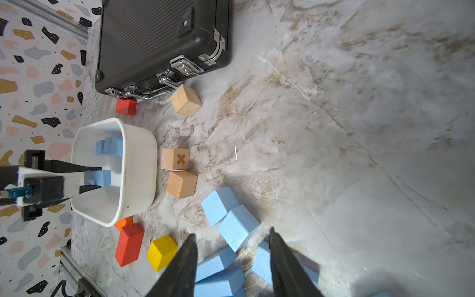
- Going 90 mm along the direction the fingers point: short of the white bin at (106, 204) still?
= Yes.
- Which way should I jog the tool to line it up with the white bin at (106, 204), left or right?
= left
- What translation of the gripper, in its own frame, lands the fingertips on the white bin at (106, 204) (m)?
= left by 0.273, then down by 0.172, then forward by 0.201
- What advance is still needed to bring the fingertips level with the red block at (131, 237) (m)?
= 0.135
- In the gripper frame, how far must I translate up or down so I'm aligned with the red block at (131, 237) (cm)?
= down by 18.0
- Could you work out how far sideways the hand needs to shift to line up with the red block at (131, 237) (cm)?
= left by 18.6
